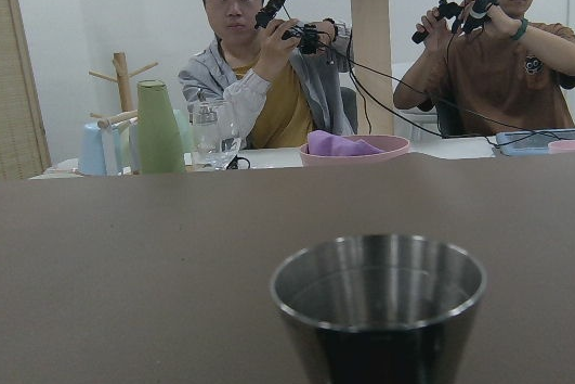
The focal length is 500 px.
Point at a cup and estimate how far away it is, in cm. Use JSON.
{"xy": [377, 308], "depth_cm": 13.4}
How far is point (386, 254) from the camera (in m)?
0.134
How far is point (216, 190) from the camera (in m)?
0.635
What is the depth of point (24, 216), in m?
0.583
